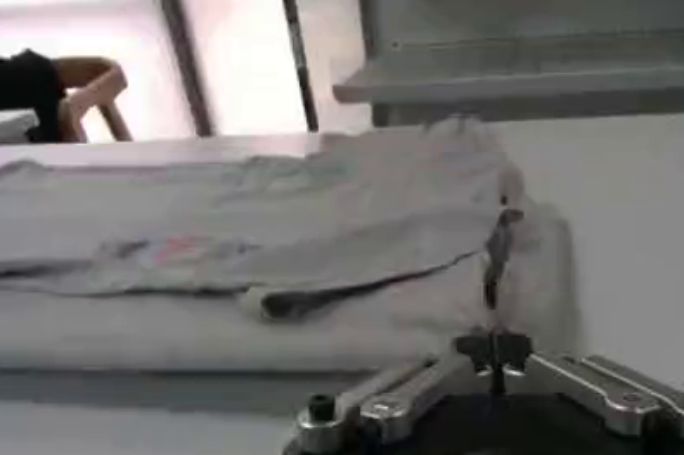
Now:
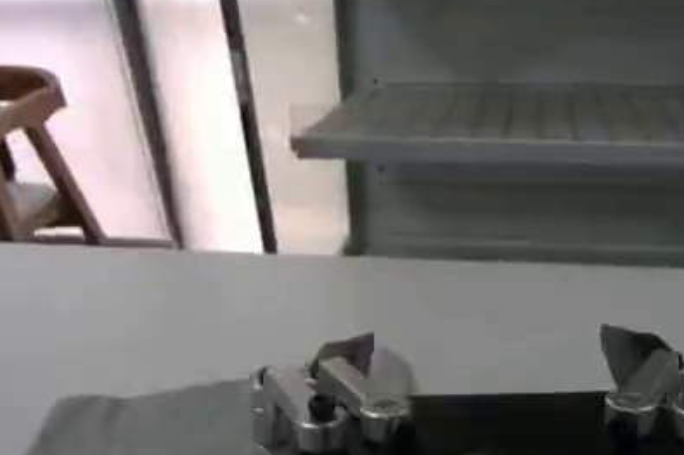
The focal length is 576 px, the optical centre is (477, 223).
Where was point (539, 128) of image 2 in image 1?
[536, 67]
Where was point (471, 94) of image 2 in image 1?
[479, 48]
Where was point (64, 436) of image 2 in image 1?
[269, 194]
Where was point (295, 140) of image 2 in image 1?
[335, 89]
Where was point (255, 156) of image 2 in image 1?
[309, 100]
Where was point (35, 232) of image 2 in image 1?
hidden
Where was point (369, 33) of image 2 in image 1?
[388, 3]
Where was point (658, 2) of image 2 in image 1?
out of view
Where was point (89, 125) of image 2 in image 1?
[142, 106]
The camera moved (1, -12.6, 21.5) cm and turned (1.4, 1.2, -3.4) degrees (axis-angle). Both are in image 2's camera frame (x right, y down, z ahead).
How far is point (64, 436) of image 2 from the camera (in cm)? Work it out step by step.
In image 1: (269, 194)
Lens distortion: small
Corrected for the turn = (269, 194) rotated by (-1.4, -1.2, 3.4) degrees = (257, 195)
Disparity in y = 195 − 436 = -241 px
Pixels from centre = 195 − 223 = -28 px
Depth = (focal length × move down − pixels from centre × move ahead) / disparity = (576 × (-12.6) − (-28) × 21.5) / (-241) = (-7257.6 − (-602)) / (-241) = -6655.6 / (-241) = 27.6 cm
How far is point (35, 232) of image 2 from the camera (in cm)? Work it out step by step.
In image 1: hidden, so can't triangulate
Depth ≈ 138.1 cm
